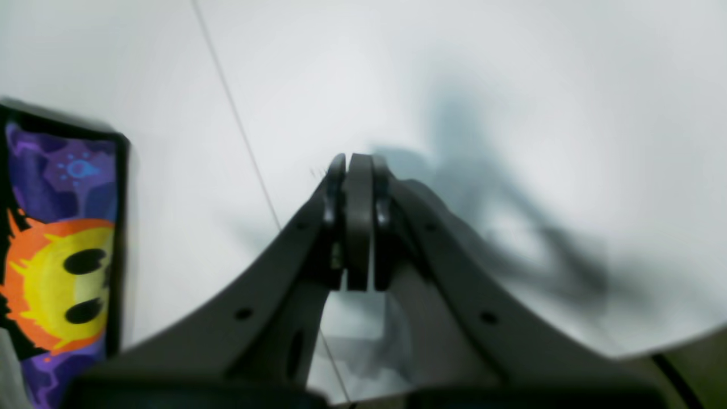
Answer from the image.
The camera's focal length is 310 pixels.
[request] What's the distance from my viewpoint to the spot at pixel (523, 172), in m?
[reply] Its depth is about 0.140 m.
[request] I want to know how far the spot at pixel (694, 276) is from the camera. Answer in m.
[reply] It's 0.129 m away.
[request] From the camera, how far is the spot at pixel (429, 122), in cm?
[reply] The camera is 14.7 cm from the spot at pixel (429, 122).
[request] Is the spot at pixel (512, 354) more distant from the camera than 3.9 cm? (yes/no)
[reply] Yes
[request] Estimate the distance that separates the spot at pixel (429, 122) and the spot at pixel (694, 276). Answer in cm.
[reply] It comes to 13.1 cm.
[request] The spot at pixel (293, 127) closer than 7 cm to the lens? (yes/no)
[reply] No
